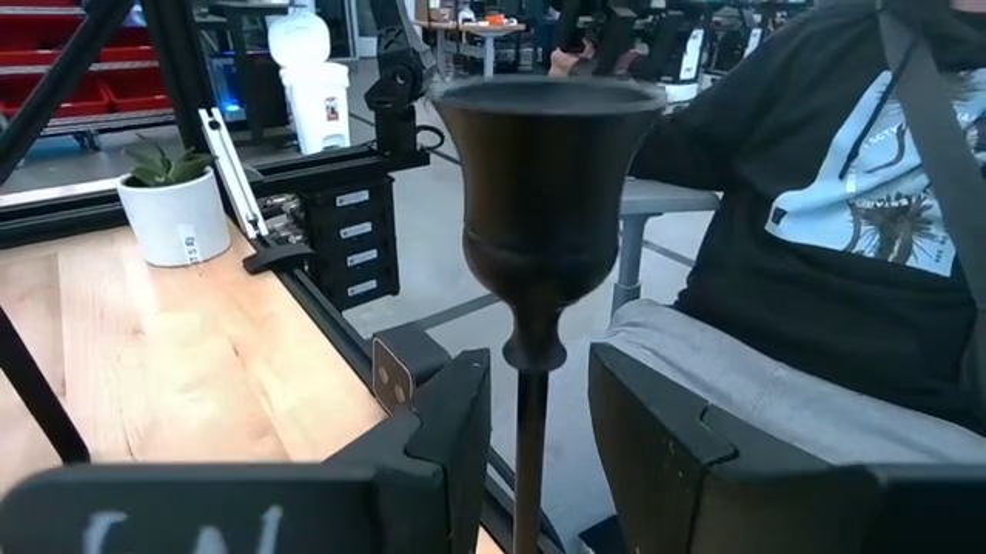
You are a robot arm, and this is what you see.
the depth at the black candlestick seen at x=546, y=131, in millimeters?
58
